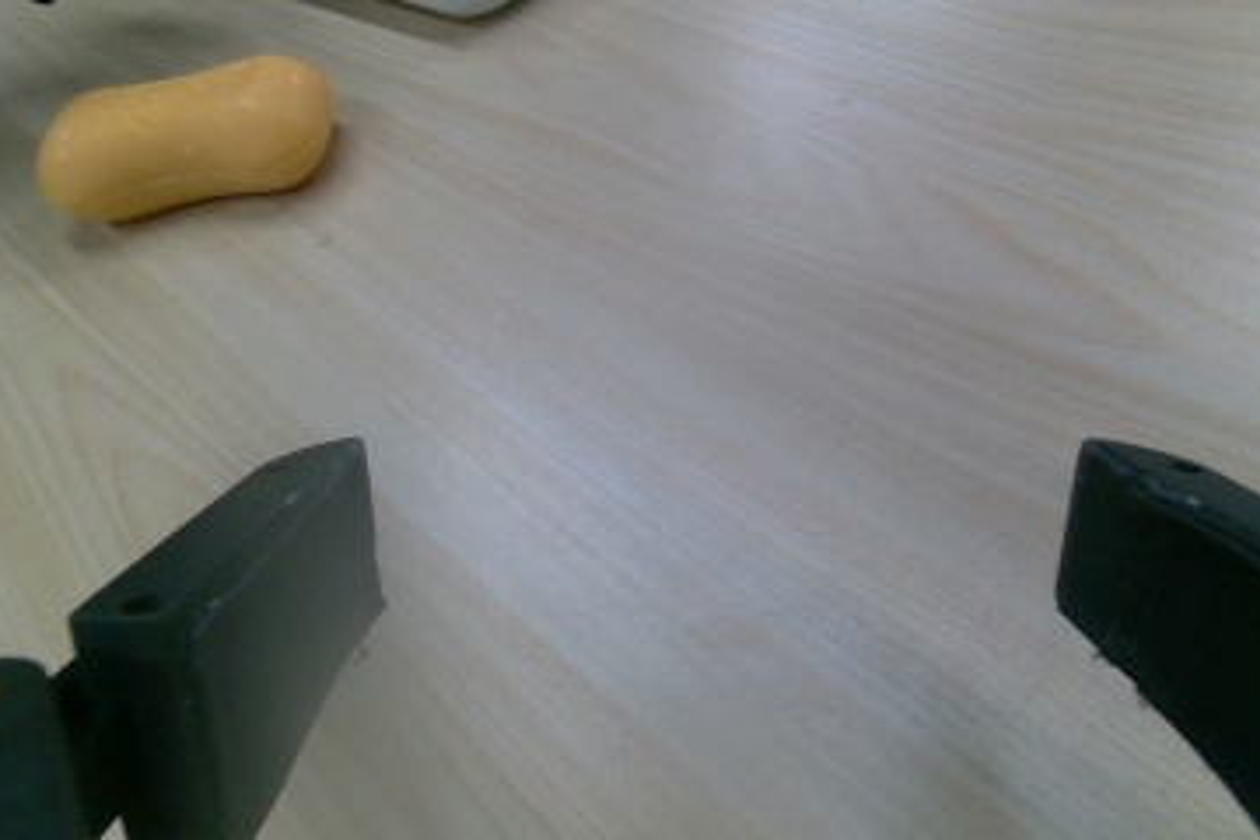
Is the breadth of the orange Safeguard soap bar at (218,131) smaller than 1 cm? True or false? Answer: false
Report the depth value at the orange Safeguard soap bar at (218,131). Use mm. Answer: about 226 mm
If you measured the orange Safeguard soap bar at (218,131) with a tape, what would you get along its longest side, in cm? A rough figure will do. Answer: about 9 cm
